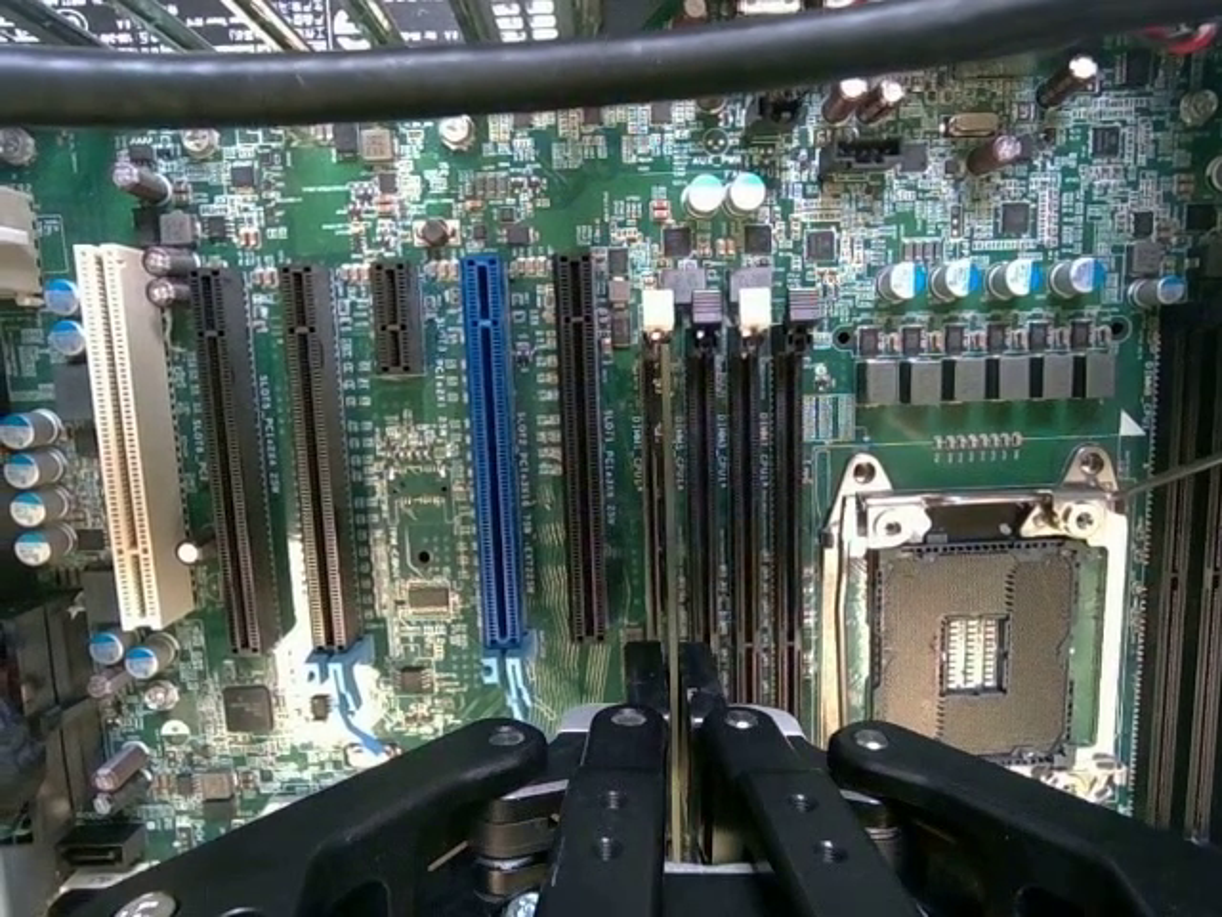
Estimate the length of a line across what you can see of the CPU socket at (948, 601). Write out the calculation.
Physical span ≈ 7.7 cm
Edge pixels: (823, 596), (1124, 609)
Span in the image = √((1124 − 823)² + (609 − 596)²) = 301 px
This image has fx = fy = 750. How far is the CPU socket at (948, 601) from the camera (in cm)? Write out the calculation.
Depth = focal length × physical span ÷ span in the image = 750 × 7.7 ÷ 301 = 19.2 cm
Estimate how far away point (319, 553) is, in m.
0.179
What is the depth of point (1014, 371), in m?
0.174
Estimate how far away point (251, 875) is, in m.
0.073
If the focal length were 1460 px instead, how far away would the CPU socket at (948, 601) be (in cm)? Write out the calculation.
Depth = focal length × physical span ÷ span in the image = 1460 × 7.7 ÷ 301 = 37.3 cm
